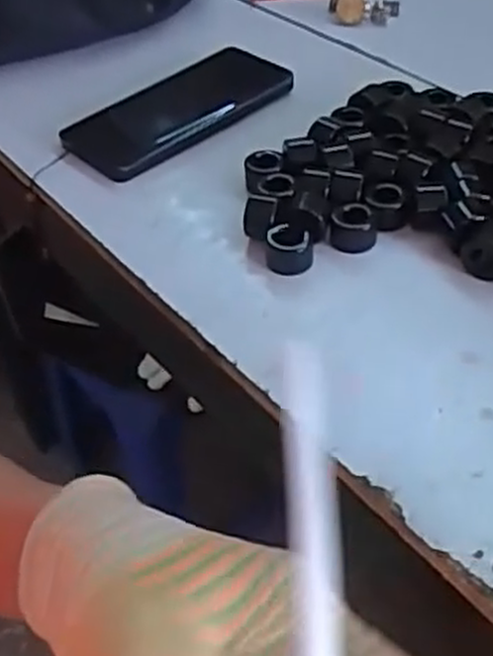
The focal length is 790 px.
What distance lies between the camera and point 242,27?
2.235 feet

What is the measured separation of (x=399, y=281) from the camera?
429 mm

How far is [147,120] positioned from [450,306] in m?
0.273

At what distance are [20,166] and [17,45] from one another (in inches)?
6.27

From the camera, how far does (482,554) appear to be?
0.314m

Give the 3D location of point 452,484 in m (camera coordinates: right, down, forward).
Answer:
(0.087, 0.065, 0.337)

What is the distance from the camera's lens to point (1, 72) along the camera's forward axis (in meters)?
0.628

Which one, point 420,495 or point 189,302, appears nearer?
point 420,495

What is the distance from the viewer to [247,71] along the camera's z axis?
59.5cm

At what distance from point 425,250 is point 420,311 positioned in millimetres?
49

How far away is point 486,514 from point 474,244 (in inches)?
5.87

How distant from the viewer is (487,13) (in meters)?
0.837

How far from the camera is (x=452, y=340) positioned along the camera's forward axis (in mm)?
394

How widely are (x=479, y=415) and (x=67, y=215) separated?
283mm

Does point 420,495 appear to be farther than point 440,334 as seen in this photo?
No

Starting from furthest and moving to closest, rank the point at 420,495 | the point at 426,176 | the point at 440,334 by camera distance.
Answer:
the point at 426,176 > the point at 440,334 > the point at 420,495

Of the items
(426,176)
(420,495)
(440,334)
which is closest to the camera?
(420,495)

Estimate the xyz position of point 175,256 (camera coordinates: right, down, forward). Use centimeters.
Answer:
(-4.1, -4.1, 44.9)

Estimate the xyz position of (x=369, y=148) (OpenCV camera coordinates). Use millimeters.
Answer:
(76, -112, 488)

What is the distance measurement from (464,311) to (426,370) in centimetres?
4.9

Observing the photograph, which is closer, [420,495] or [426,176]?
[420,495]

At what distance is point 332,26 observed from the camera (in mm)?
662

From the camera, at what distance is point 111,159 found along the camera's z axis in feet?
1.737
